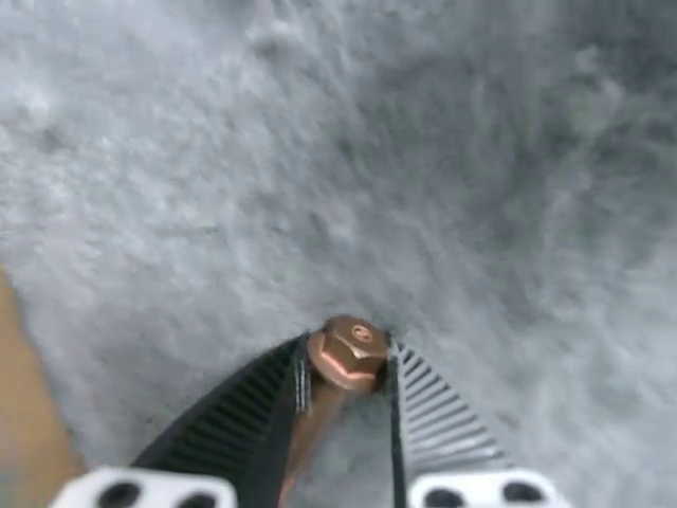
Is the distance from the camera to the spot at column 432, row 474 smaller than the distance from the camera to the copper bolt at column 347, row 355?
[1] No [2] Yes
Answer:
2
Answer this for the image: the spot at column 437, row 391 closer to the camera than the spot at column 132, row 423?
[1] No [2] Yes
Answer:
2
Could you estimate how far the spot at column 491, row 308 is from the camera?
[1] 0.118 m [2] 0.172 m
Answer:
1
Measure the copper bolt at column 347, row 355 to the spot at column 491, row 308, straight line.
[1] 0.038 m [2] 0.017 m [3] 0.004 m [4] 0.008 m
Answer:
1
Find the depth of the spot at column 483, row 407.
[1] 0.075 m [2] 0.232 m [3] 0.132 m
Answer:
3
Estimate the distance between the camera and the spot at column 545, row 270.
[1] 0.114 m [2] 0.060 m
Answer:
1
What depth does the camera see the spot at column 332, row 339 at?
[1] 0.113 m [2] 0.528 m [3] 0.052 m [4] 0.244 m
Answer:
1
